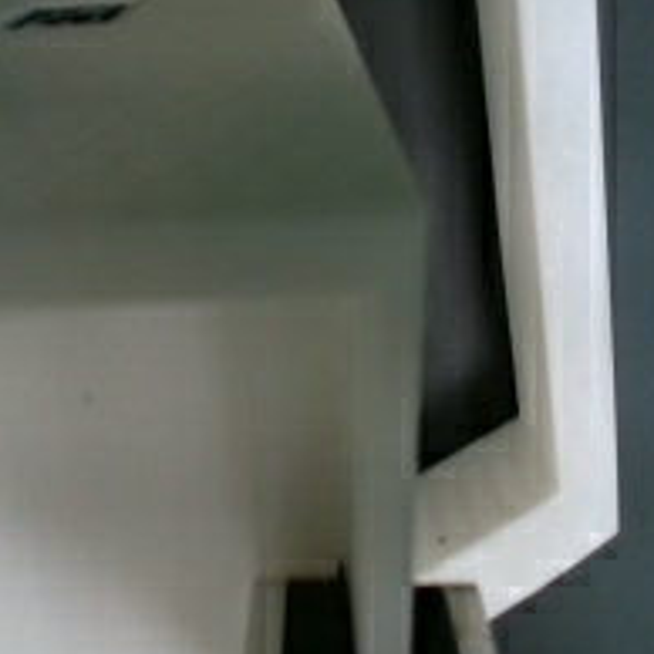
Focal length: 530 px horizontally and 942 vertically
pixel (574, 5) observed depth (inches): 5.5
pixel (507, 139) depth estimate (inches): 6.4
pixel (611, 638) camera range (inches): 9.3
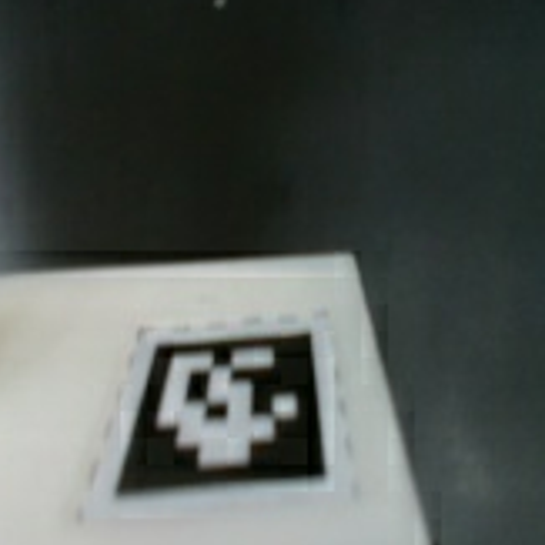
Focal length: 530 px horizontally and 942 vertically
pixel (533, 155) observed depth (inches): 5.1
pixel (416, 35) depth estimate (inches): 4.9
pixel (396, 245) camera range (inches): 5.3
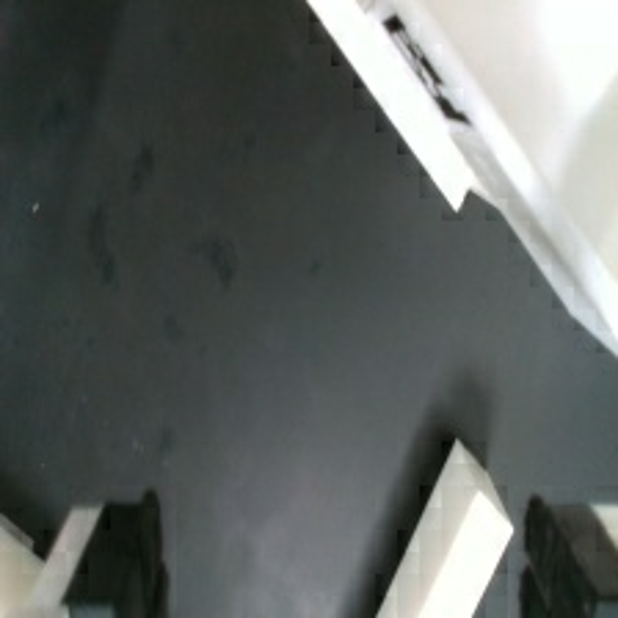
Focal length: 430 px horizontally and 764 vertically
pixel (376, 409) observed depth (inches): 8.7
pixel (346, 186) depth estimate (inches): 8.0
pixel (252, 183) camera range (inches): 8.0
